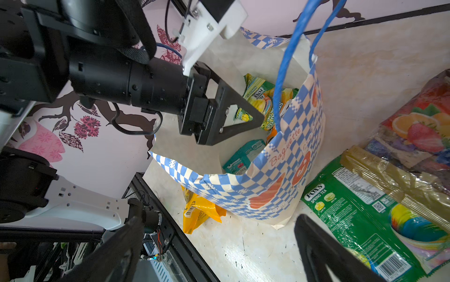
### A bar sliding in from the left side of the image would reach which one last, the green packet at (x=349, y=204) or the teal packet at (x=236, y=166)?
The green packet

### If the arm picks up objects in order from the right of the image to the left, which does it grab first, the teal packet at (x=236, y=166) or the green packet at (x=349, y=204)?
The green packet

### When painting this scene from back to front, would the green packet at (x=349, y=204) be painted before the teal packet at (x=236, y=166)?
No

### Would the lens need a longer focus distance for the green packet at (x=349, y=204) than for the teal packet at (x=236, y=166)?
No

